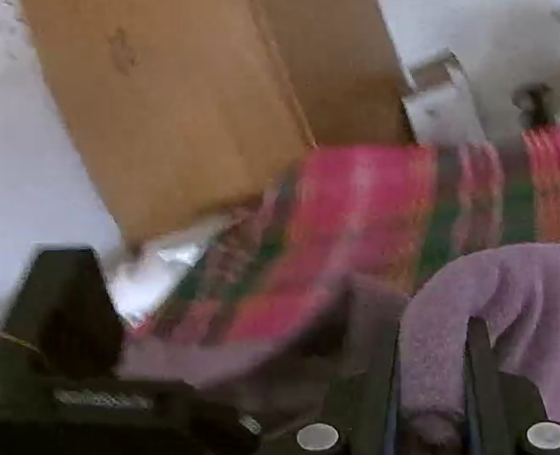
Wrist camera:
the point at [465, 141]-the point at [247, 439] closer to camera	the point at [247, 439]
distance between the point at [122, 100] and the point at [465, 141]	3.0ft
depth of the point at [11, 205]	4.5ft
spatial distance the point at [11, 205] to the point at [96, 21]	1.8ft
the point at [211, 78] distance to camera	3.6ft
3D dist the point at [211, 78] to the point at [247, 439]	3.3ft
